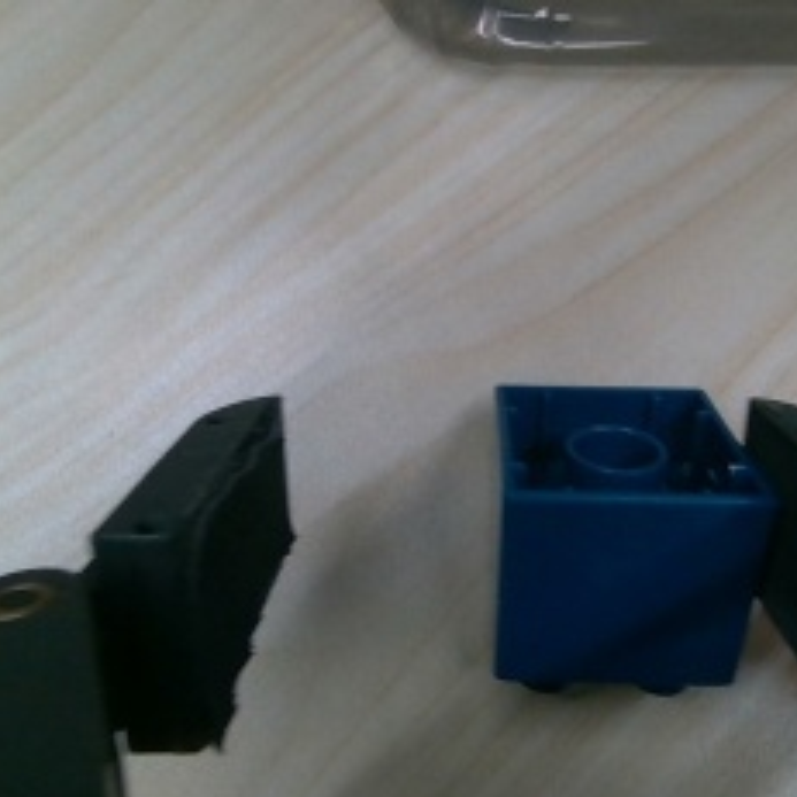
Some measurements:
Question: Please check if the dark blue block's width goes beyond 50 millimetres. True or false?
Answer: false

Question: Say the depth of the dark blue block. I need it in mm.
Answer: 79

